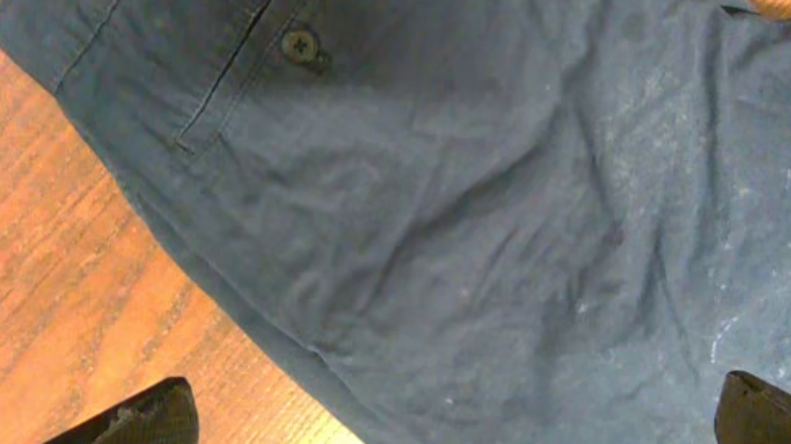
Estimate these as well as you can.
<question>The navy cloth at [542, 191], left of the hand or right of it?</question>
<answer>Right for the navy cloth at [542, 191].</answer>
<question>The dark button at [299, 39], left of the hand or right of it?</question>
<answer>Left for the dark button at [299, 39].</answer>
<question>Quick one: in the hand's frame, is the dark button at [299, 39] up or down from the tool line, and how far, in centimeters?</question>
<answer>Move 4.8 cm up.</answer>
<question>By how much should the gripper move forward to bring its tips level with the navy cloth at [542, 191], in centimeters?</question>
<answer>16.1 cm forward.</answer>
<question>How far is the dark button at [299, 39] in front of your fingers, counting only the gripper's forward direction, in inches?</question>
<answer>Looks like 7.0 in.</answer>
